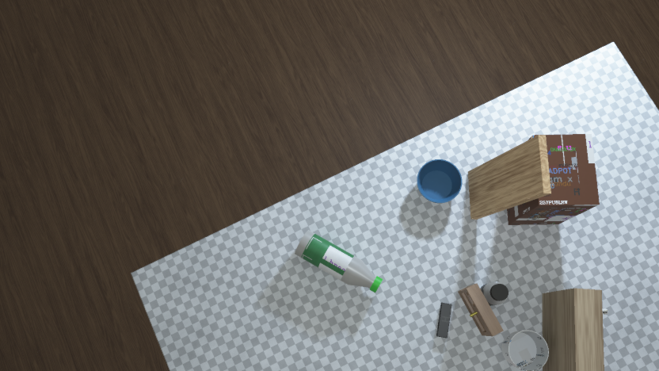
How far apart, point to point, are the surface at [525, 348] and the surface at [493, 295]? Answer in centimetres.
approximately 15 cm
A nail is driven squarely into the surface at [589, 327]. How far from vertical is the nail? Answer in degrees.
approximately 0°
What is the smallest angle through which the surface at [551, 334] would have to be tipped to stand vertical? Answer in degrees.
approximately 0°
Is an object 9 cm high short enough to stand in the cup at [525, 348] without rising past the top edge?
no
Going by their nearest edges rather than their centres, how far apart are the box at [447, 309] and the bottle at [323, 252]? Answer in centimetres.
approximately 12 cm
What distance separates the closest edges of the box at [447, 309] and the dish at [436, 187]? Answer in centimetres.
approximately 19 cm
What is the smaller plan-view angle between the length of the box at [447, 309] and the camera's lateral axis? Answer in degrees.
approximately 80°
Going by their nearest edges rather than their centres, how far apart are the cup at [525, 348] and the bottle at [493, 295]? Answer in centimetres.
approximately 6 cm
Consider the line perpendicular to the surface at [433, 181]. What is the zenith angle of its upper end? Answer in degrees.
approximately 0°
